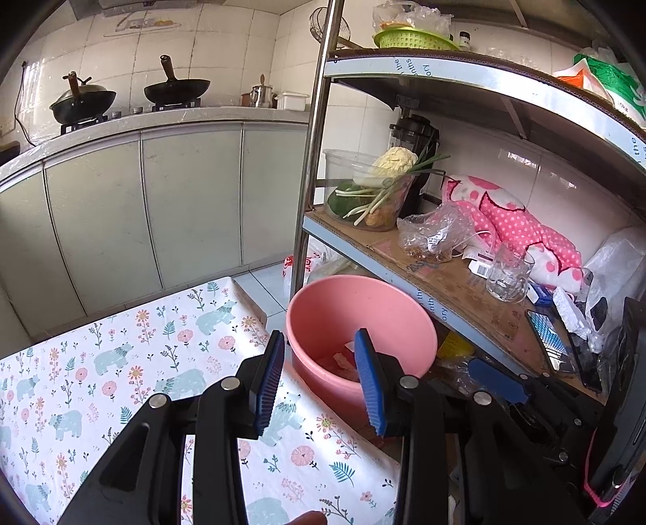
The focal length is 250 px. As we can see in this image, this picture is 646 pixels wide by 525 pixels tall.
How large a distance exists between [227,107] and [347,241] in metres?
0.690

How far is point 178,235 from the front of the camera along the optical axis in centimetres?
86.5

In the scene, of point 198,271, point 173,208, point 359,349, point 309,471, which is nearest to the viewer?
point 359,349

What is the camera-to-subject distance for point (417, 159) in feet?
1.609

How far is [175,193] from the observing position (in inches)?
30.39

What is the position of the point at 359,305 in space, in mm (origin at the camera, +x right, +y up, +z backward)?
(70, -58, -458)

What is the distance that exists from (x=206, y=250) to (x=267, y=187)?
1.263 feet

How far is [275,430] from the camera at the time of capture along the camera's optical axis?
0.212 metres

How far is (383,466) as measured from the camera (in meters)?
0.182

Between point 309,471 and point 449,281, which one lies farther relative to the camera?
point 449,281

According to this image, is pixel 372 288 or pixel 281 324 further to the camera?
pixel 281 324

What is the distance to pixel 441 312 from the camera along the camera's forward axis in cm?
39.8

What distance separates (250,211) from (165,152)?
18.14 inches

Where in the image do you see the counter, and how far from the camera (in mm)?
[121,364], 224 mm

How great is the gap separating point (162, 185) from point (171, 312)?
66.1 cm

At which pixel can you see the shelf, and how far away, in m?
(451, 283), 0.406 m

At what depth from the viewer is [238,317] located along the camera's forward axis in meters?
0.322

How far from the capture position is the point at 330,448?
19.8cm

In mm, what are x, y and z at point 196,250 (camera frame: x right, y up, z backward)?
(-525, 104, -954)
